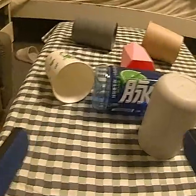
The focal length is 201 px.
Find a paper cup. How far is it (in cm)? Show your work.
Pixel: (69, 76)
Opposite edges: (56, 99), (76, 58)
Size in pixels = √((76 − 56)² + (99 − 58)²) = 46 px
Physical size ≈ 7.0 cm
Distance = focal length × physical size / size in pixels = 201 × 7.0 / 46 = 30.6 cm
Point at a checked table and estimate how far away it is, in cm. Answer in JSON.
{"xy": [96, 177], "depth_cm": 21.8}
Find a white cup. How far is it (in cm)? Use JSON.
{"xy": [171, 115], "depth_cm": 21.2}
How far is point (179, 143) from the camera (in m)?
0.235
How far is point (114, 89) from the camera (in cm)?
27.9
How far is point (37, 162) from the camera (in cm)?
22.2
